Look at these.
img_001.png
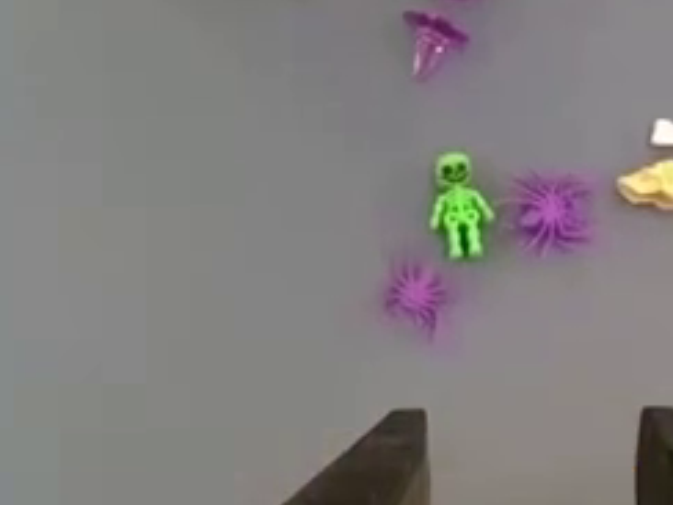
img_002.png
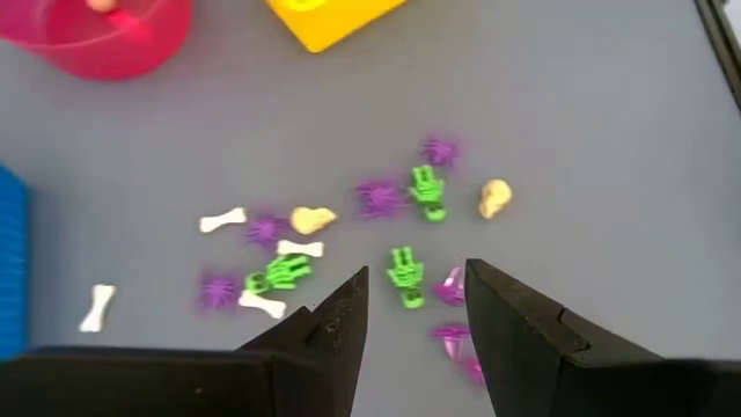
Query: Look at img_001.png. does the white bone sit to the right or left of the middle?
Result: right
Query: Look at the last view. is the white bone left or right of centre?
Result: left
